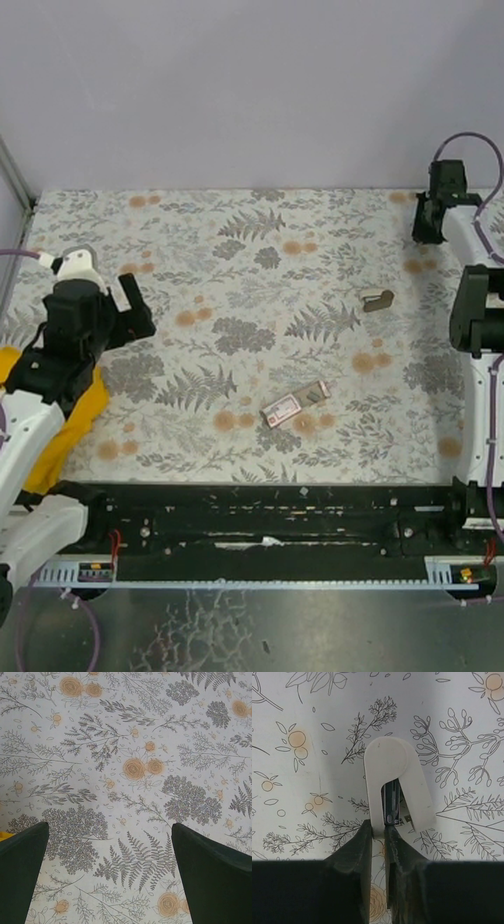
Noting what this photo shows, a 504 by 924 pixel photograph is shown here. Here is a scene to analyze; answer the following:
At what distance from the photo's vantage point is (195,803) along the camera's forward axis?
38.6 centimetres

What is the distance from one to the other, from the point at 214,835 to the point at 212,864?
12.75 inches

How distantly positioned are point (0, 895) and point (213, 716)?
47.0cm

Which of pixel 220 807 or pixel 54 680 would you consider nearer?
pixel 54 680

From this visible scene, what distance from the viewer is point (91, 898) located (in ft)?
1.01

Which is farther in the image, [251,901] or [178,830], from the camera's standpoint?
[178,830]

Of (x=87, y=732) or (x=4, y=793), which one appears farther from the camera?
(x=87, y=732)

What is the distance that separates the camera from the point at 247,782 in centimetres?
42.9

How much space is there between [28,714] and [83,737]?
95 mm

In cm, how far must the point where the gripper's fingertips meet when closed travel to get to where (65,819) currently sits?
18.7

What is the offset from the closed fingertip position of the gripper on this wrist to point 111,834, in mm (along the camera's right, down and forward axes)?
(-11, 39, 184)

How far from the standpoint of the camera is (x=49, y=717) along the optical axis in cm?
33.4

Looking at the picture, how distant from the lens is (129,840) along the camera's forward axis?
339mm

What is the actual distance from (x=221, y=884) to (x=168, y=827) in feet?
0.92

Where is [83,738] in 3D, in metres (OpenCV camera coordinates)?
(-0.073, -0.100, 0.344)

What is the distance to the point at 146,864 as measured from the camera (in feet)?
1.12

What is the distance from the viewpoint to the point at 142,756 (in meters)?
0.37

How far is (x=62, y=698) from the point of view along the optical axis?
346mm

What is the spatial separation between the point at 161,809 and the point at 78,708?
22.9 cm

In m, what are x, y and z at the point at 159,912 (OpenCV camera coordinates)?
(0.055, 0.188, 0.335)

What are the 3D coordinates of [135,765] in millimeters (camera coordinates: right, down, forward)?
(16, -57, 364)

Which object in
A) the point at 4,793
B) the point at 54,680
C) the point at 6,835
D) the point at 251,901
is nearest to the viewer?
the point at 251,901

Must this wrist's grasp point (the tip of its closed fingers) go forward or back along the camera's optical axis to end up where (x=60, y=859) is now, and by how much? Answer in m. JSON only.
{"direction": "forward", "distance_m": 0.155}

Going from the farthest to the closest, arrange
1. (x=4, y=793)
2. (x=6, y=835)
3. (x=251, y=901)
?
(x=4, y=793), (x=6, y=835), (x=251, y=901)

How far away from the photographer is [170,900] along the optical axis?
1.127 ft

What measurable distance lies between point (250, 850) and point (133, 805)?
0.25 metres

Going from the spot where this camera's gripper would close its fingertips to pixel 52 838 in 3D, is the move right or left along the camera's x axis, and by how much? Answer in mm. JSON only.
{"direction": "left", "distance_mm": 101}
